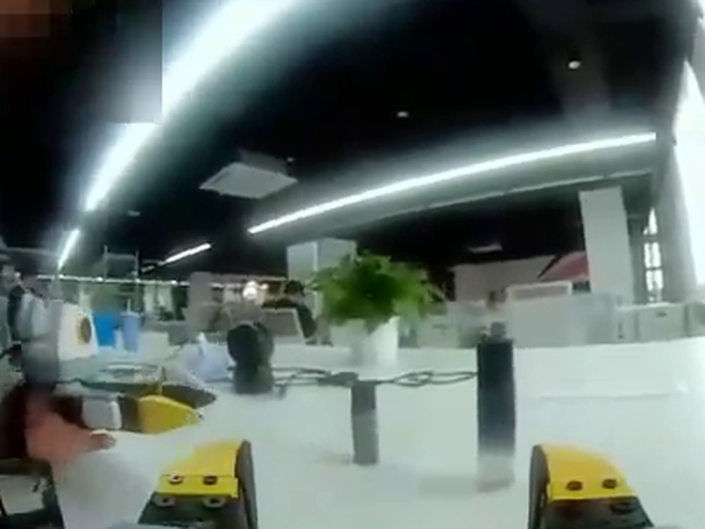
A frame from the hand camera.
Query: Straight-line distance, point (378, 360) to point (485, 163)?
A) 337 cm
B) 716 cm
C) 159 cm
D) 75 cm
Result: A)
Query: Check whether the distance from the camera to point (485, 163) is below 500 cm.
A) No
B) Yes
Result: B)
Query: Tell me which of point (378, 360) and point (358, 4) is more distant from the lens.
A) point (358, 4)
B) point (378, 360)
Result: A)
